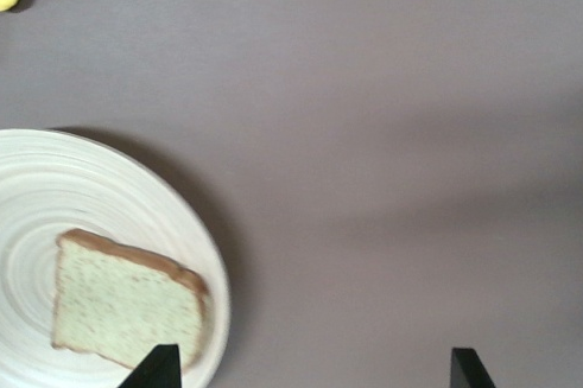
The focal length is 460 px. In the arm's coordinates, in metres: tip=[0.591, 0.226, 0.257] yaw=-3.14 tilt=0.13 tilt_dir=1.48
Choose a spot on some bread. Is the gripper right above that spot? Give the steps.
Bread: pixel (128, 300)
Where the gripper would land: (338, 187)
Error right in the picture ≈ -0.187 m
Error up in the picture ≈ -0.095 m
Picture right, in the arm's axes = (cos(yaw), sin(yaw)) = (cos(-3.14), sin(-3.14)) = (-1.000, -0.002)
Picture up, in the arm's axes = (-sin(yaw), cos(yaw)) = (0.002, -1.000)
Move = error right * picture right + error up * picture up = -0.187 * (-1.000, -0.002) + (-0.095) * (0.002, -1.000) = (0.187, 0.095) m
Target = tip + move = (0.591, 0.226) + (0.187, 0.095) = (0.778, 0.321) m
Distance to move = sqrt(0.187^2 + 0.095^2) = 0.210 m
Lined up (within 0.02 m)? 0.210 >= 0.02, so no
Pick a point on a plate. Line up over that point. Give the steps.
Plate: pixel (39, 183)
Where the gripper would land: (338, 187)
Error right in the picture ≈ -0.255 m
Error up in the picture ≈ 0.011 m
Picture right, in the arm's axes = (cos(yaw), sin(yaw)) = (cos(-3.14), sin(-3.14)) = (-1.000, -0.002)
Picture up, in the arm's axes = (-sin(yaw), cos(yaw)) = (0.002, -1.000)
Move = error right * picture right + error up * picture up = -0.255 * (-1.000, -0.002) + 0.011 * (0.002, -1.000) = (0.255, -0.010) m
Target = tip + move = (0.591, 0.226) + (0.255, -0.010) = (0.846, 0.216) m
Distance to move = sqrt(0.255^2 + (-0.010)^2) = 0.255 m
Already lined up (within 0.02 m)? 0.255 >= 0.02, so no
